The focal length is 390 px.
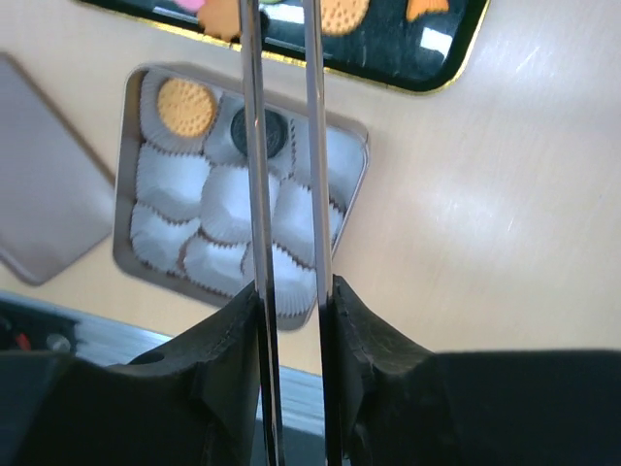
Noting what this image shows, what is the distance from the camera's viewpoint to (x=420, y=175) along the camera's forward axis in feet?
1.04

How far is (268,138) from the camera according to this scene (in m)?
0.31

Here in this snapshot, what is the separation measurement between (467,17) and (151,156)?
26.7 cm

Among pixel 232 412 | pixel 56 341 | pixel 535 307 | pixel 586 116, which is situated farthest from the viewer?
pixel 56 341

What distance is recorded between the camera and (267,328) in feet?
0.40

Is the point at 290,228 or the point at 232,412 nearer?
the point at 232,412

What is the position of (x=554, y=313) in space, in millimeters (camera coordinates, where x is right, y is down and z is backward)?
(223, 71, -349)

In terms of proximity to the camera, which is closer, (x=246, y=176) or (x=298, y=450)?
(x=246, y=176)

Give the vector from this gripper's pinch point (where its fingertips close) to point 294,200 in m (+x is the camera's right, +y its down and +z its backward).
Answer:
(-0.010, -0.050, -0.184)

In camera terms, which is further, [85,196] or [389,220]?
[85,196]

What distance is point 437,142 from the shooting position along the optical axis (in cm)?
30.5

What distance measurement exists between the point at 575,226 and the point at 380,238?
0.16 m

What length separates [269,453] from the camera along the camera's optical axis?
0.12 metres

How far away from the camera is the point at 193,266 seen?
1.196ft

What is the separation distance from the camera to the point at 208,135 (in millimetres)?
311

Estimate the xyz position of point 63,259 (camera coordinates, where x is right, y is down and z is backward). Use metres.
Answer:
(-0.268, 0.026, -0.410)

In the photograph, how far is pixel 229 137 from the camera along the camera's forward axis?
0.32 m

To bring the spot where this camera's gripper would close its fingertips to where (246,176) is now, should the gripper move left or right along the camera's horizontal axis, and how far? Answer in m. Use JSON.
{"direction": "left", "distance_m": 0.050}

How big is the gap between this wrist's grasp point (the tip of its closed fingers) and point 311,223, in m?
0.20

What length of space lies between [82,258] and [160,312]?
0.327ft

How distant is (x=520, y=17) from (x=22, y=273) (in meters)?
0.53

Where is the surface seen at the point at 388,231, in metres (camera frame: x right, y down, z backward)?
(0.068, -0.004, -0.343)

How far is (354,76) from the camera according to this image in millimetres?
275

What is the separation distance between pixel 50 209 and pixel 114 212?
0.12 meters

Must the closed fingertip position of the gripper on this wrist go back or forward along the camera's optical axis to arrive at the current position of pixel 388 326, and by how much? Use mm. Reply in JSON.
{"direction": "back", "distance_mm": 55}

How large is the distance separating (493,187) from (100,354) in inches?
18.56

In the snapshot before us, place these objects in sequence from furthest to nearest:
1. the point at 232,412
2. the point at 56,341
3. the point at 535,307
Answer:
the point at 56,341 → the point at 535,307 → the point at 232,412
